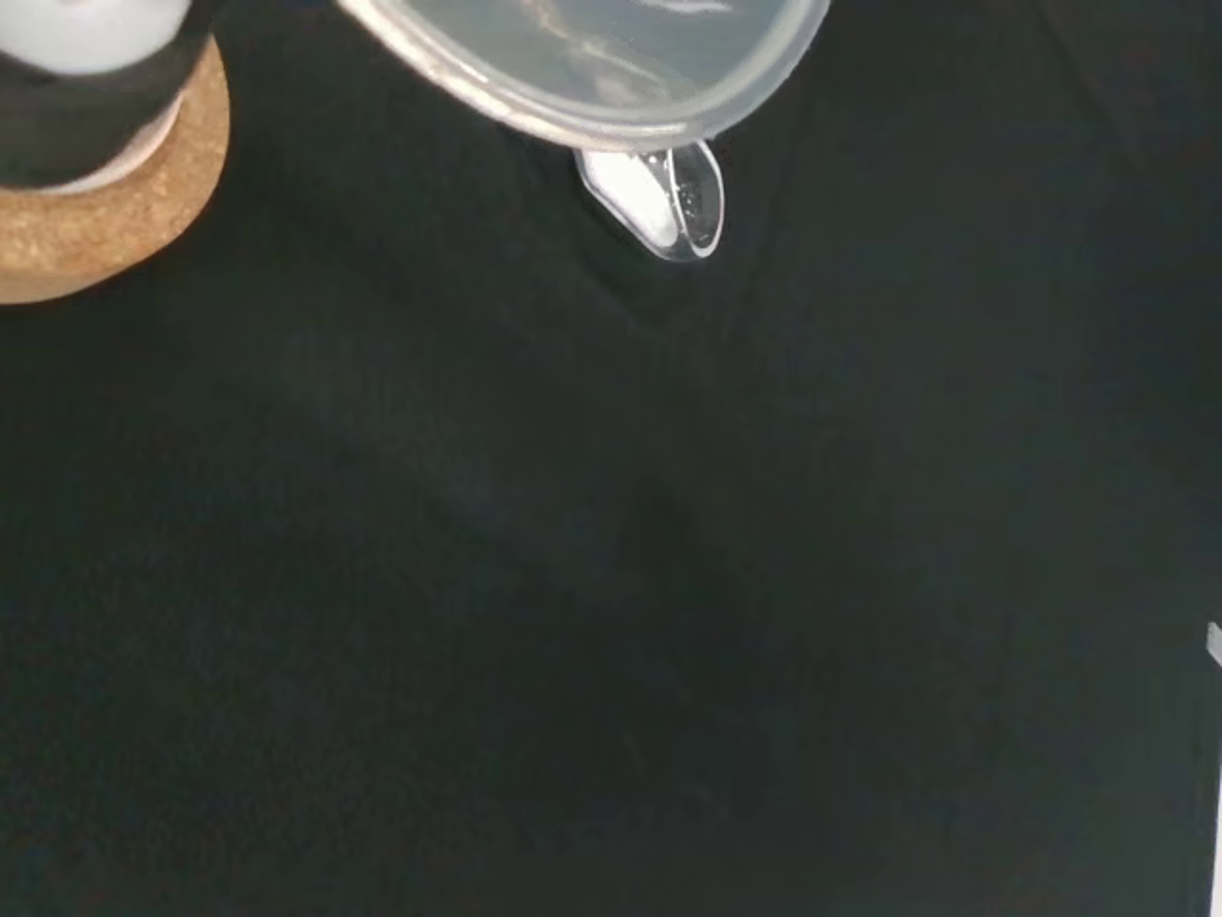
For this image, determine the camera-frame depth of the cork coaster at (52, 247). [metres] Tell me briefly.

Around 0.211 m.

